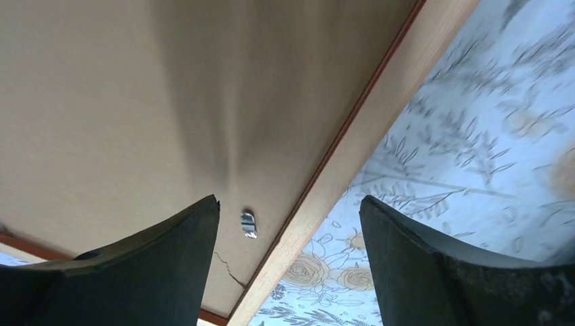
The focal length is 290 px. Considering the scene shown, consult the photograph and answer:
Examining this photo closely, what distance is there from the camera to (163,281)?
0.086 metres

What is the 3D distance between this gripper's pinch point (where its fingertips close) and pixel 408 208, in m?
0.066

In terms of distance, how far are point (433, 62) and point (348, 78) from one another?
1.23 inches

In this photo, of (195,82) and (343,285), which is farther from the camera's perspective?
(343,285)

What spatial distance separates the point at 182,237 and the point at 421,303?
77mm

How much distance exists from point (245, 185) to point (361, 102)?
0.074 metres

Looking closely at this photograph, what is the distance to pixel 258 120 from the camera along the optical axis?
13.4 cm

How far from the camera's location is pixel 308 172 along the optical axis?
0.478ft

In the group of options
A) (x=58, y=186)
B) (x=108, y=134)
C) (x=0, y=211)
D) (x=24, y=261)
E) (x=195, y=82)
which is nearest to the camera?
(x=195, y=82)

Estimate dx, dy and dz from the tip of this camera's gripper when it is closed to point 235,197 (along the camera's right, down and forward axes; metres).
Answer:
(-0.029, -0.001, 0.013)

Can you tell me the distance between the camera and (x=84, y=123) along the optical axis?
0.152 metres

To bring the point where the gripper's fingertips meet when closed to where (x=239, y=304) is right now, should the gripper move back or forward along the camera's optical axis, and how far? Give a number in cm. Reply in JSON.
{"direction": "forward", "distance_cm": 6.8}

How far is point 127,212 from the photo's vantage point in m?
0.187

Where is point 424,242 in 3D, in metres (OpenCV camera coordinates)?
(0.039, 0.022, 0.085)

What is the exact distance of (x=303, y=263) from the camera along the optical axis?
7.96 inches

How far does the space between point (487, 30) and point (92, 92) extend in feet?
0.564

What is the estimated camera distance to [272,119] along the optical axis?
134 mm

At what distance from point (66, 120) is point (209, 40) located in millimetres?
97

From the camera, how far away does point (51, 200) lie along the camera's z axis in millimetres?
193

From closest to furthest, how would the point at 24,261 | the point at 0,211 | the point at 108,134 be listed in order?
the point at 108,134 → the point at 0,211 → the point at 24,261

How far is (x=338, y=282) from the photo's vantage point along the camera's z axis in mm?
207

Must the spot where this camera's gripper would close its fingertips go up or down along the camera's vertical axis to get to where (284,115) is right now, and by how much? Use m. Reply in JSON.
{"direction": "up", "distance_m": 0.041}

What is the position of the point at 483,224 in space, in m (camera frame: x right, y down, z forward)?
(0.104, 0.031, 0.156)

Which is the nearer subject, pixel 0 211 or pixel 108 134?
pixel 108 134

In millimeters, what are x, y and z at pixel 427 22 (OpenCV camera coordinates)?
(46, -48, 98)

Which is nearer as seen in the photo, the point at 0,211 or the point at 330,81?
the point at 330,81
